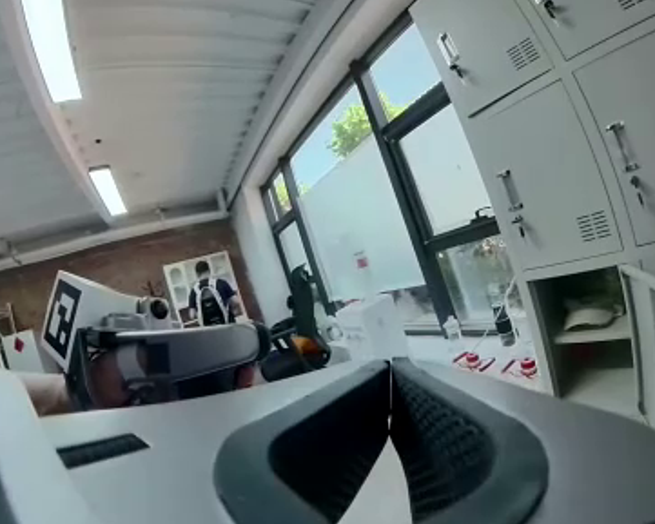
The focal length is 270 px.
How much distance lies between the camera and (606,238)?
0.40 metres

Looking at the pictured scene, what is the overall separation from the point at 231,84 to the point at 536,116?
2.49 meters

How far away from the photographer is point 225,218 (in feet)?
14.90

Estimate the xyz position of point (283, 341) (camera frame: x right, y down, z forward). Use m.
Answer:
(-0.367, 0.658, 2.302)

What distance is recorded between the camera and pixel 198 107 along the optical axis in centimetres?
232.0

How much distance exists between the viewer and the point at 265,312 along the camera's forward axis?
4411mm

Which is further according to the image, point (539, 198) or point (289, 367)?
point (289, 367)

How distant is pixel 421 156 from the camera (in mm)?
1600

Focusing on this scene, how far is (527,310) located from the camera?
2.045 feet

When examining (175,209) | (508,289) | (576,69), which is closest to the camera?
(576,69)

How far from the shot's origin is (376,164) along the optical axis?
197.3cm

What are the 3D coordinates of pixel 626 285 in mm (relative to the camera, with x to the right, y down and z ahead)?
(638, 77, 381)

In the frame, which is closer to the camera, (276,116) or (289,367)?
(289,367)

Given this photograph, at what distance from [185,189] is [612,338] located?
184.41 inches

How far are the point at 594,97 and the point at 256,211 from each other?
3.96 meters

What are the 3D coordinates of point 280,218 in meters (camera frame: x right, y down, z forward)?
(-0.647, -0.578, 3.735)

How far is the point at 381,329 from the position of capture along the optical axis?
65.07 inches

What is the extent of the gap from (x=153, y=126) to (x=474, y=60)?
9.344ft

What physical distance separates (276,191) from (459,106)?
3.32 metres

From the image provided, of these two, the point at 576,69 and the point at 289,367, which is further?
the point at 289,367

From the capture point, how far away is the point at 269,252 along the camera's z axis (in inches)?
154.45

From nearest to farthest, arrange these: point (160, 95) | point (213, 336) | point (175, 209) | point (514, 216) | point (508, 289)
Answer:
point (213, 336), point (514, 216), point (508, 289), point (160, 95), point (175, 209)

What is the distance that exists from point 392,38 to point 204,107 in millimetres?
1834
